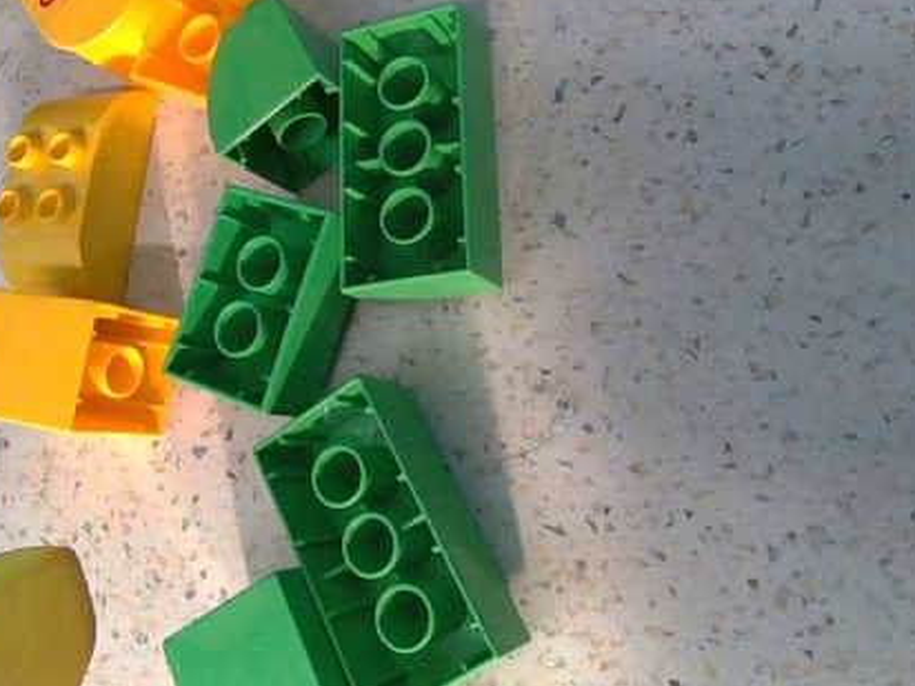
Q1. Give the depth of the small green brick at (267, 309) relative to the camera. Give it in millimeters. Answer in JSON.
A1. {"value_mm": 202}

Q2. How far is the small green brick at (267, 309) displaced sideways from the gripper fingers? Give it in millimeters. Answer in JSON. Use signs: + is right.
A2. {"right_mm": -57}

